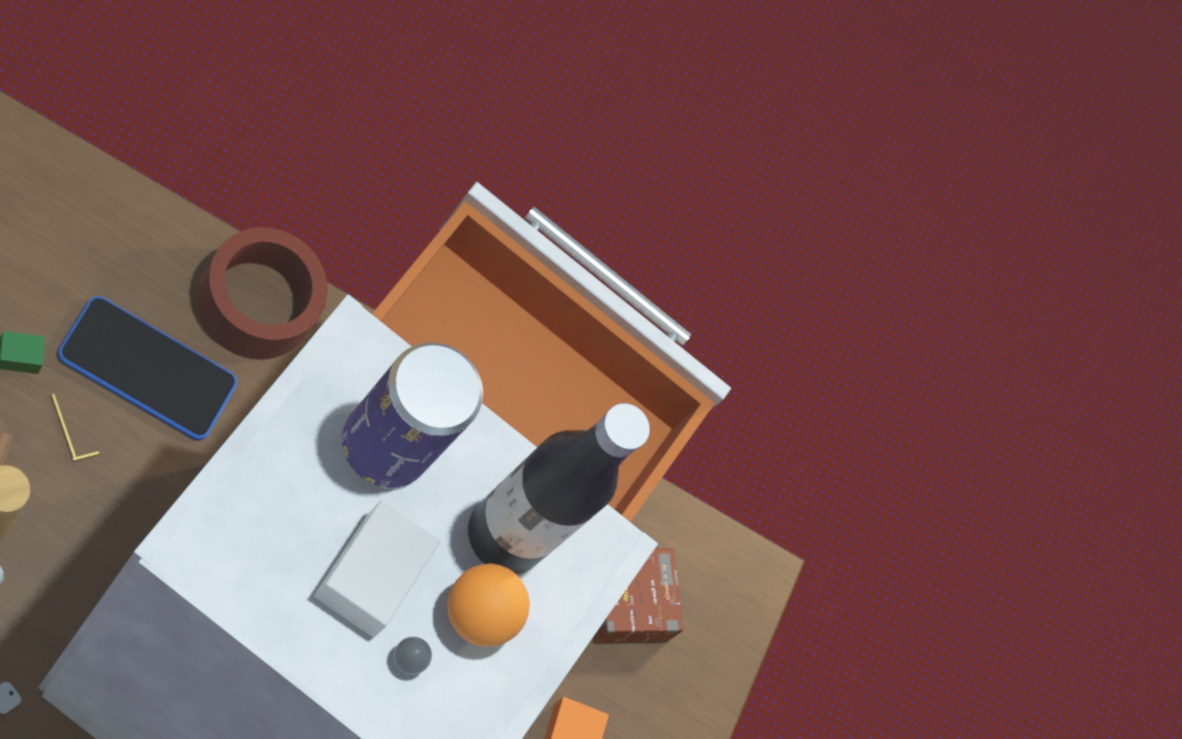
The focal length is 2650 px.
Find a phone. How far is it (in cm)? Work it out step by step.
Pixel: (147, 368)
Edge pixels: (74, 325), (220, 411)
Size in the image = √((220 - 74)² + (411 - 325)²) = 169 px
True size ≈ 14.1 cm
Distance = focal length × true size / size in the image = 2650 × 14.1 / 169 = 221.1 cm
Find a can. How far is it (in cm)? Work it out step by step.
Pixel: (412, 415)
Edge pixels: (376, 383), (447, 448)
Size in the image = √((447 - 376)² + (448 - 383)²) = 96 px
True size ≈ 6.4 cm
Distance = focal length × true size / size in the image = 2650 × 6.4 / 96 = 176.7 cm
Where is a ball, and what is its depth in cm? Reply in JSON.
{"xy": [413, 655], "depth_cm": 179.6}
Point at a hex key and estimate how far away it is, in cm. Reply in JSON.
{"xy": [67, 436], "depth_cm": 217.8}
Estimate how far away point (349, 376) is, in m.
1.881
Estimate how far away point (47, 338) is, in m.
2.205
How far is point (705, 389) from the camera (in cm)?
200.6
